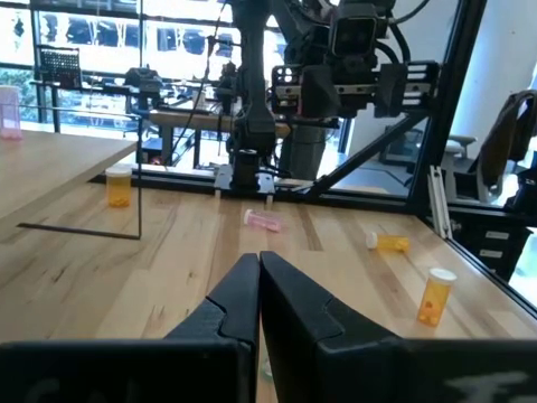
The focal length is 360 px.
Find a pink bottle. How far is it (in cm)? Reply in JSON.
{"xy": [254, 218], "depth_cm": 63.5}
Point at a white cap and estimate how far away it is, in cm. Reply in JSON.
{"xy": [442, 275], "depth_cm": 38.6}
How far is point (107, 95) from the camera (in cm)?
384.8
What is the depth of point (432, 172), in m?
0.70
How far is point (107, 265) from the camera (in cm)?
46.5
